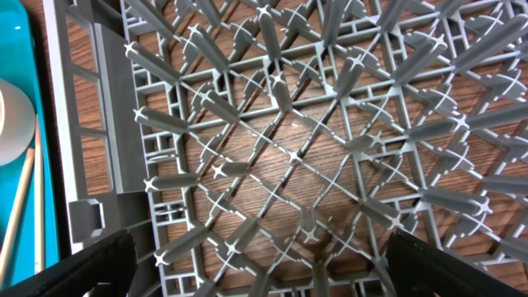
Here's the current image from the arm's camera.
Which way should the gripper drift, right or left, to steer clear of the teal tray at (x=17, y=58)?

right

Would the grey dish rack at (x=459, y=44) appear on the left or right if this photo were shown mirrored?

left

